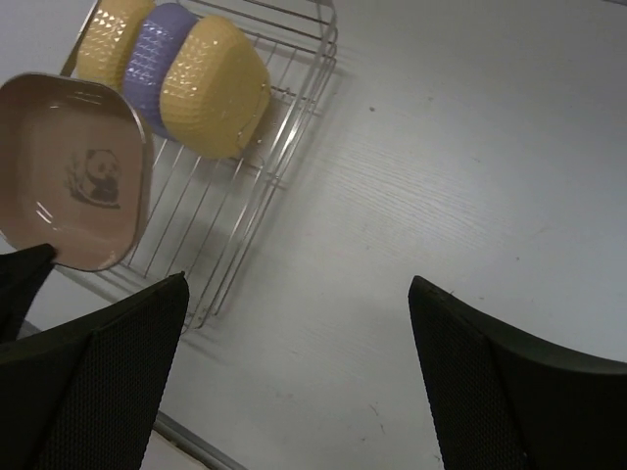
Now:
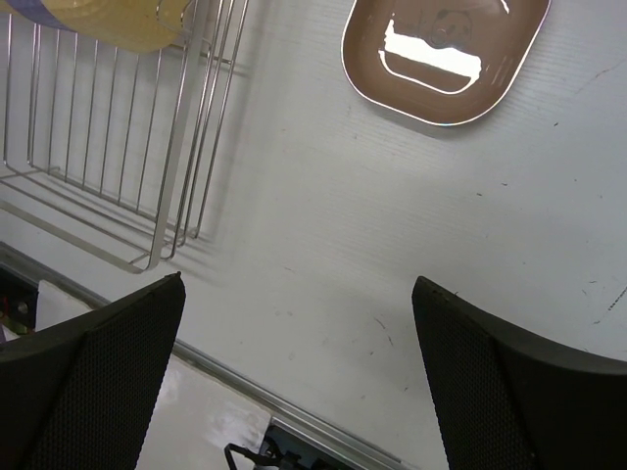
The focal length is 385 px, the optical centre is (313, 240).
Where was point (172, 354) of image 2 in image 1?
[157, 433]
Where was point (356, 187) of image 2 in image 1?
[364, 287]
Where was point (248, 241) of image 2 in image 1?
[261, 323]
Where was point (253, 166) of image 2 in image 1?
[277, 260]
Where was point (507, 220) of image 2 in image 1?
hidden
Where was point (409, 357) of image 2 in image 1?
[398, 445]
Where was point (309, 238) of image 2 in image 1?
[318, 326]
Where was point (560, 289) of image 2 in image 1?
hidden
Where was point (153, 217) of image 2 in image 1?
hidden
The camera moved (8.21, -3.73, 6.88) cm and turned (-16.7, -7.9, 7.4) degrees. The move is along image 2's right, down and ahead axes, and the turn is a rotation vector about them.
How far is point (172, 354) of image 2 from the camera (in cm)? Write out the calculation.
In image 1: (157, 433)
Lens distortion: small
With the camera's turn undone = (157, 433) rotated by (16.7, 7.9, -7.4) degrees = (243, 315)
Parallax in x = 243 - 172 = 71 px
Pixels from centre = 243 - 313 = -70 px
Depth = (focal length × move right - pixels from centre × move ahead) / parallax = (385 × 8.21 - (-70) × 6.88) / 71 = (3160.85 - (-481.6)) / 71 = 3642.45 / 71 = 51.3 cm
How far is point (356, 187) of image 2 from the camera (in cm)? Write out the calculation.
In image 1: (364, 287)
Lens distortion: small
With the camera's turn undone = (364, 287) rotated by (16.7, 7.9, -7.4) degrees = (419, 163)
Parallax in x = 419 - 356 = 63 px
Pixels from centre = 419 - 313 = 106 px
Depth = (focal length × move right - pixels from centre × move ahead) / parallax = (385 × 8.21 - 106 × 6.88) / 63 = (3160.85 - 729.28) / 63 = 2431.57 / 63 = 38.6 cm
